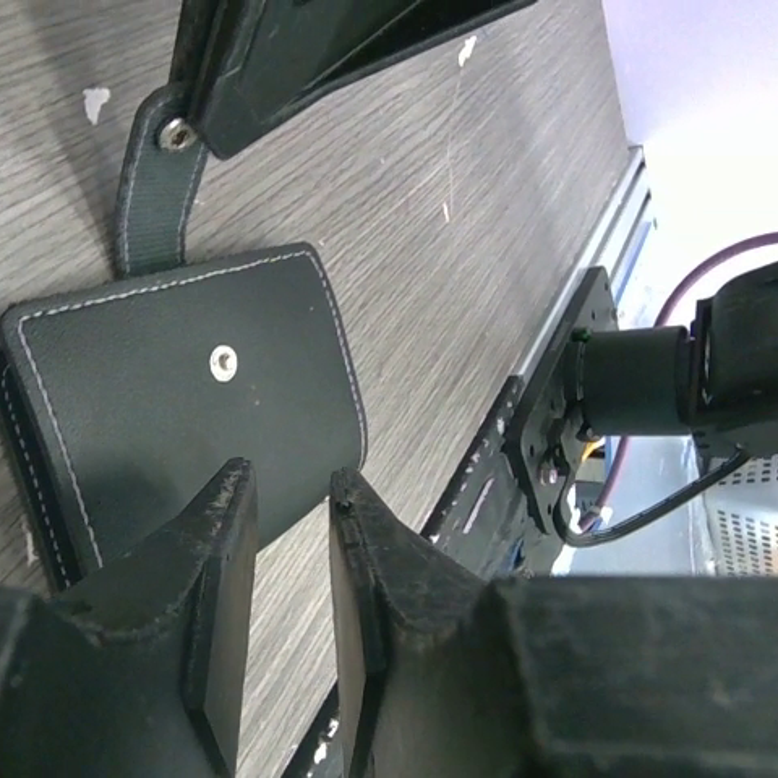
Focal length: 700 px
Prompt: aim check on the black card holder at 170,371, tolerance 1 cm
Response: No

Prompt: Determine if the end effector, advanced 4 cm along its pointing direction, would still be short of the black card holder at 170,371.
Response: No

